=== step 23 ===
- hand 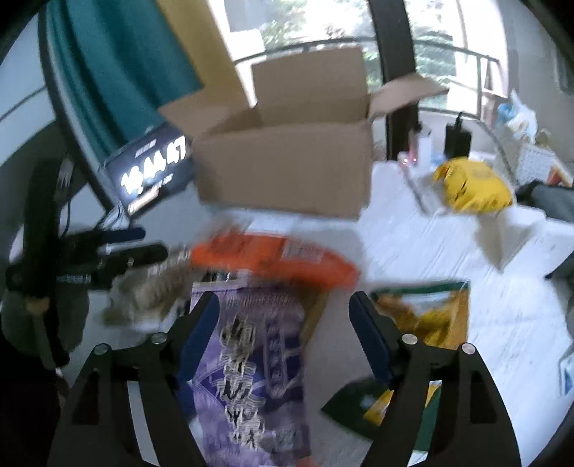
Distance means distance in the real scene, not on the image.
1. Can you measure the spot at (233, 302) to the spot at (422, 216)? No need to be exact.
263 mm
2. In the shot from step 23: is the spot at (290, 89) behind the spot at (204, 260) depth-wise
Yes
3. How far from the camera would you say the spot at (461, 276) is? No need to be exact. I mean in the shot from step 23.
184 mm
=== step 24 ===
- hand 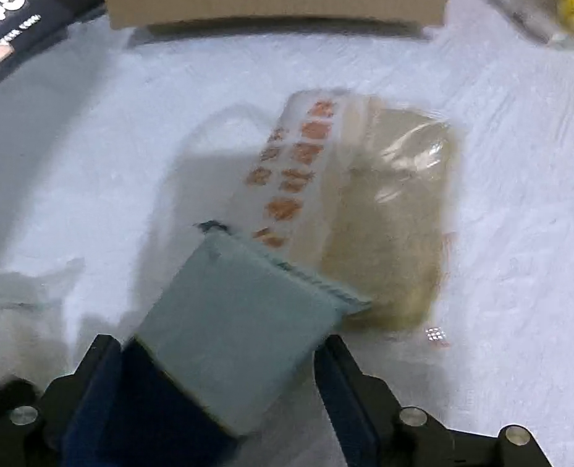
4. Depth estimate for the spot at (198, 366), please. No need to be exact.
105 mm
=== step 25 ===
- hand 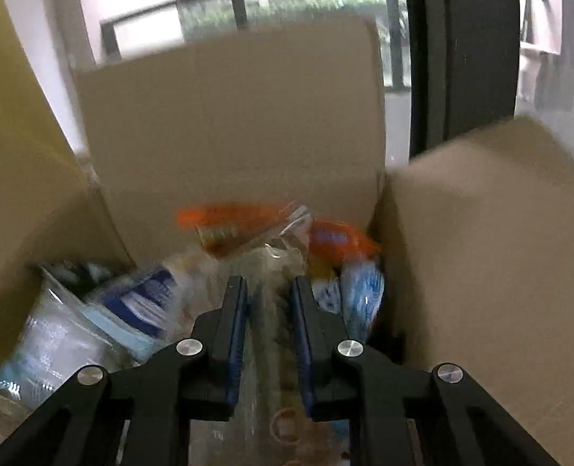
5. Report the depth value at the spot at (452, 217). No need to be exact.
159 mm
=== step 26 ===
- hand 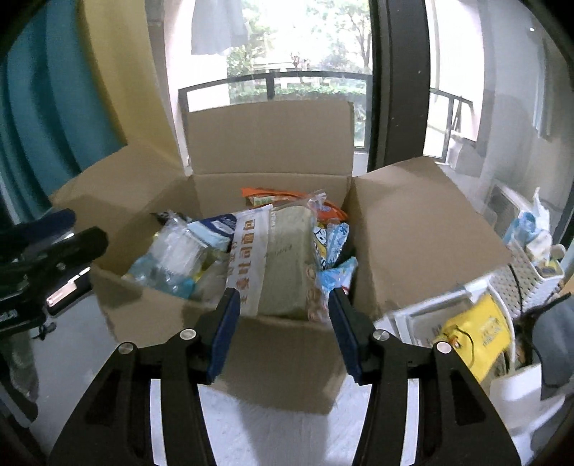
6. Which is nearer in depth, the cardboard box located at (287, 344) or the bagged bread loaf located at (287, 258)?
The cardboard box
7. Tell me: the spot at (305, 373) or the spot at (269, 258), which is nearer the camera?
The spot at (305, 373)
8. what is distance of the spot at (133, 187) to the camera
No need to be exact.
252 mm
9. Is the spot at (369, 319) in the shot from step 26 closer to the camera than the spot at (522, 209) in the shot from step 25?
Yes
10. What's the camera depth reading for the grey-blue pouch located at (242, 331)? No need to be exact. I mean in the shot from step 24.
106 mm
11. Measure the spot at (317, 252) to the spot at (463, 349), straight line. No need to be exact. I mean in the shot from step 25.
127 mm
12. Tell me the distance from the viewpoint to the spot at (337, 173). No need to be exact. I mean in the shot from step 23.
248 mm
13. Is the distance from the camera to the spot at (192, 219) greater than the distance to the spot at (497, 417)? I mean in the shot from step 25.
Yes
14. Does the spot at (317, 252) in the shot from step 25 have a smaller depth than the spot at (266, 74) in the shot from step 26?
Yes
